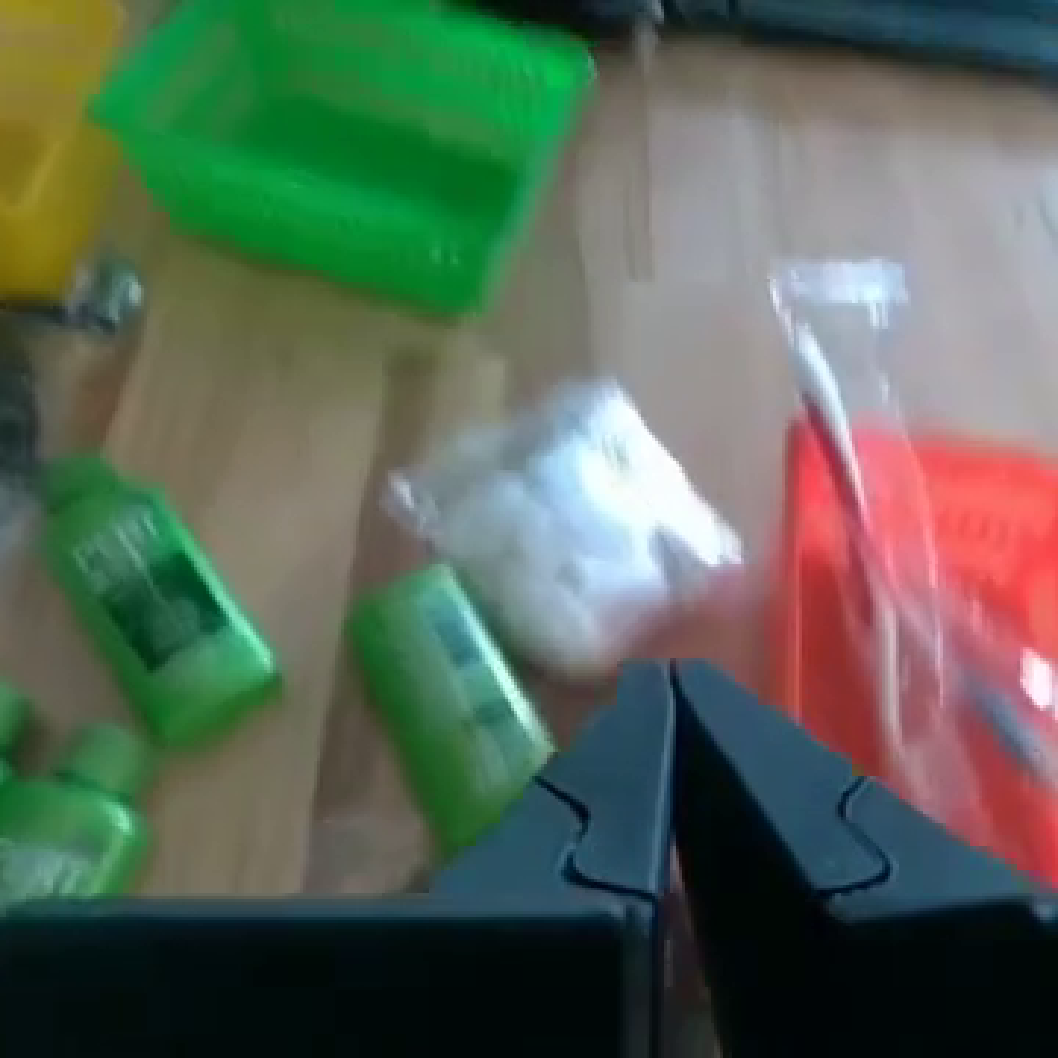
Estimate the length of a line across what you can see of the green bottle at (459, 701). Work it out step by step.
Actual size: about 3.7 cm
Edges: (391, 733), (513, 676)
Size in pixels = sqrt((513 - 391)^2 + (733 - 676)^2) = 135 px
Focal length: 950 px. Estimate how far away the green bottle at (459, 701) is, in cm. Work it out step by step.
Distance = focal length * actual size / size in pixels = 950 * 3.7 / 135 = 26.0 cm
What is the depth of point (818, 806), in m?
0.07
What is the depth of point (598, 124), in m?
0.43
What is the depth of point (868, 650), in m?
0.28
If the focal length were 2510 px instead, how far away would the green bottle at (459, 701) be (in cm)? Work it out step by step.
Distance = focal length * actual size / size in pixels = 2510 * 3.7 / 135 = 68.8 cm
